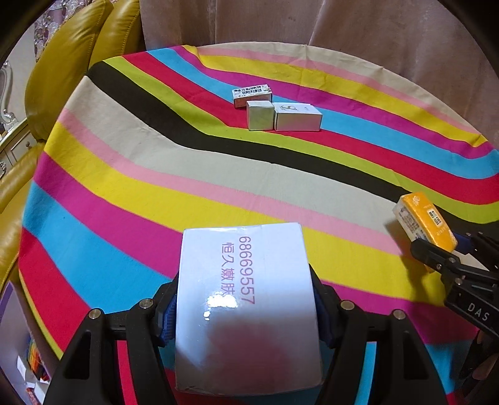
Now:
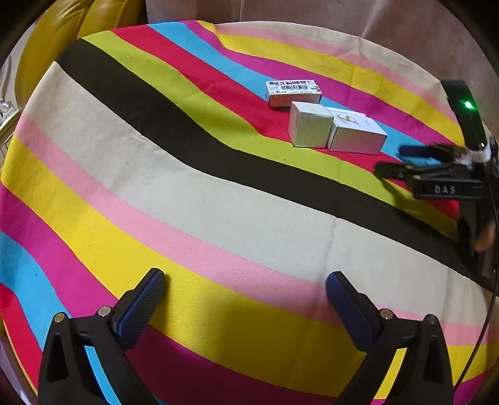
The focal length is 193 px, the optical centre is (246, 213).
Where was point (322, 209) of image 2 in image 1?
[263, 160]
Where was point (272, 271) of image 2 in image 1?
[226, 188]
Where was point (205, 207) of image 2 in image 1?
[189, 163]
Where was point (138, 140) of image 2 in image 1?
[147, 130]
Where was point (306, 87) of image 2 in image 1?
[260, 90]
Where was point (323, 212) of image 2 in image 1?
[263, 161]
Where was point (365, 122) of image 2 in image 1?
[304, 108]
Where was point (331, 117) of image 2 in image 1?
[272, 107]
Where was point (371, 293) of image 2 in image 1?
[296, 201]
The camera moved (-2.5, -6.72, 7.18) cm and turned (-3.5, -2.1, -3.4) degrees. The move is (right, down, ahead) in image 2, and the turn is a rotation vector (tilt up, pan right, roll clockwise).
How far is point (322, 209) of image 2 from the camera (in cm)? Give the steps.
In image 1: (263, 160)
Lens distortion: small
With the camera's turn undone = (263, 160) rotated by (3.5, 2.1, 3.4) degrees = (274, 148)
Parallax in y = 148 − 209 = -61 px
Pixels from centre = 148 − 213 = -65 px
Depth = (focal length × move down − pixels from centre × move ahead) / parallax = (193 × (-6.72) − (-65) × 7.18) / (-61) = (-1296.96 − (-466.7)) / (-61) = -830.26 / (-61) = 13.6 cm
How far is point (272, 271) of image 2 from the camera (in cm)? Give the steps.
In image 1: (226, 188)
Lens distortion: small
With the camera's turn undone = (226, 188) rotated by (3.5, 2.1, 3.4) degrees = (235, 175)
Parallax in y = 175 − 271 = -96 px
Pixels from centre = 175 − 213 = -38 px
Depth = (focal length × move down − pixels from centre × move ahead) / parallax = (193 × (-6.72) − (-38) × 7.18) / (-96) = (-1296.96 − (-272.84)) / (-96) = -1024.12 / (-96) = 10.7 cm
